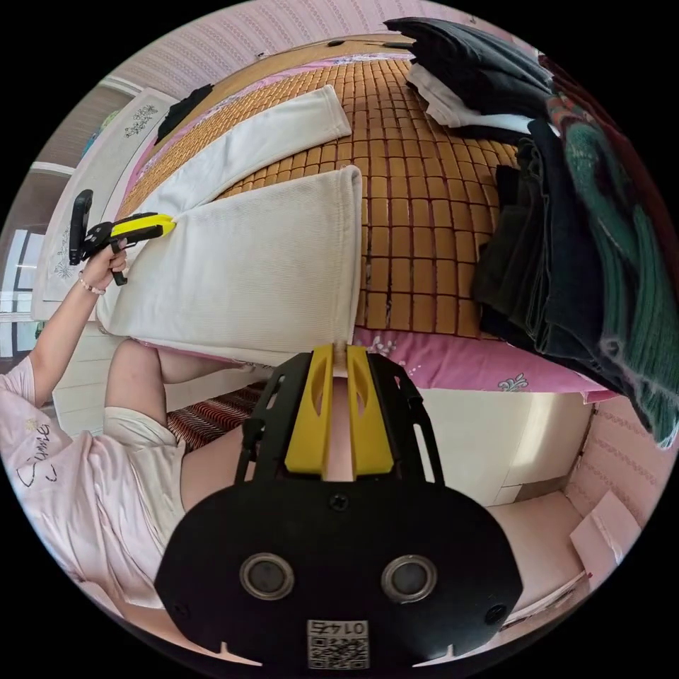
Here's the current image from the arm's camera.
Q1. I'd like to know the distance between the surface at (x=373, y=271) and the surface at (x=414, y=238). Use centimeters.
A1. Around 5.6cm.

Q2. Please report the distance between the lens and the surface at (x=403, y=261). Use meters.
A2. Around 0.182m.

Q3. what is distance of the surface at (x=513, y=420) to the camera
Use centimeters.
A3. Around 59.1cm.

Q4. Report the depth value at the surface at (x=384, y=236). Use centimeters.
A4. Around 18.5cm.

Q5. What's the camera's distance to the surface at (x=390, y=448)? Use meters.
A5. Around 0.064m.

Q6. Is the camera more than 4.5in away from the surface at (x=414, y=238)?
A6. Yes.

